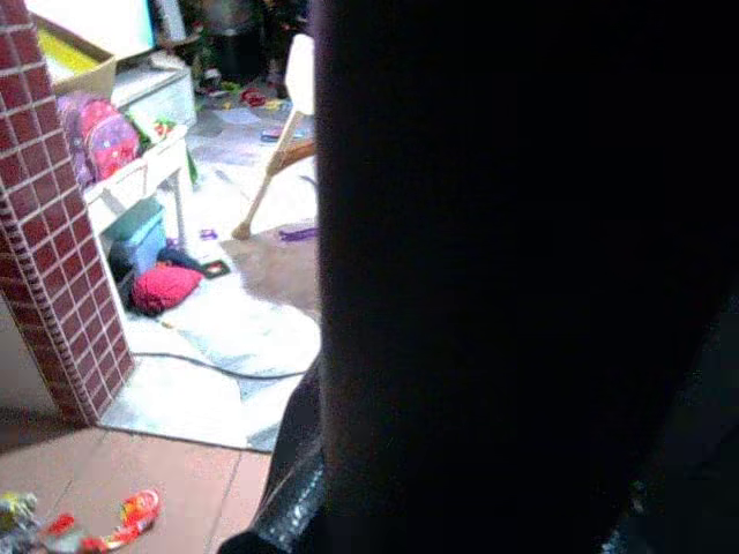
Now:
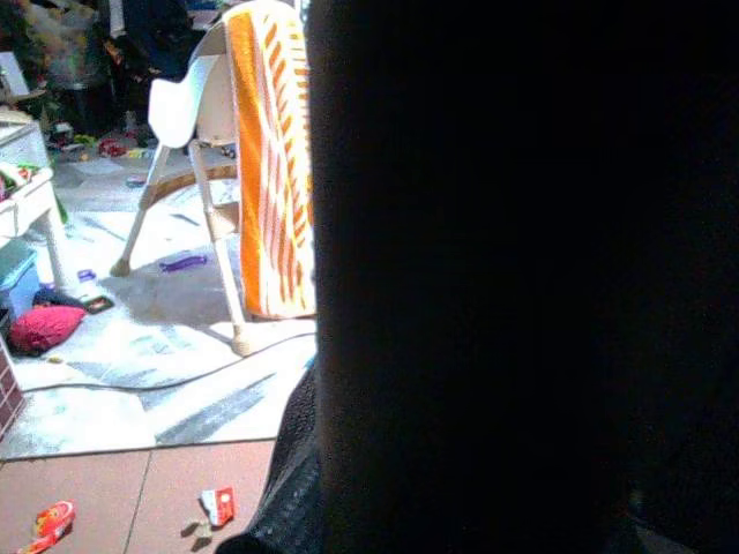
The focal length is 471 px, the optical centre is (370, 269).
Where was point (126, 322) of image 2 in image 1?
[239, 293]
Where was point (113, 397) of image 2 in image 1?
[213, 379]
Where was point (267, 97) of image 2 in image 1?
hidden
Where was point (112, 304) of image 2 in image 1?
[228, 270]
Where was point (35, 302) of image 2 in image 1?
[158, 260]
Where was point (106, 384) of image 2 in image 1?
[209, 363]
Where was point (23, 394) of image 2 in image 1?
[134, 357]
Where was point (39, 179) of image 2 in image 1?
[174, 136]
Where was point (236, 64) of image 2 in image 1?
hidden
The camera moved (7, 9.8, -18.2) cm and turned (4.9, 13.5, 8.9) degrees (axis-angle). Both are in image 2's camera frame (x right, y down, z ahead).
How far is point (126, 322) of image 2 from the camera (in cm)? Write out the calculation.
Match in image 1: (239, 293)
Lens distortion: small
With the camera's turn undone = (239, 293) rotated by (-4.9, -13.5, -8.9) degrees = (116, 370)
Shift in y = 370 − 322 = 48 px
Pixels from centre = 370 − 269 = 101 px
Depth = (focal length × move down − pixels from centre × move ahead) / shift = (471 × 9.8 − 101 × (-18.2)) / 48 = (4615.8 − (-1838.2)) / 48 = 6454 / 48 = 134.5 cm
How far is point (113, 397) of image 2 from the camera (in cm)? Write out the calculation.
Match in image 1: (213, 379)
Lens distortion: small
With the camera's turn undone = (213, 379) rotated by (-4.9, -13.5, -8.9) degrees = (96, 474)
Shift in y = 474 − 397 = 77 px
Pixels from centre = 474 − 269 = 205 px
Depth = (focal length × move down − pixels from centre × move ahead) / shift = (471 × 9.8 − 205 × (-18.2)) / 77 = (4615.8 − (-3731)) / 77 = 8346.8 / 77 = 108.4 cm
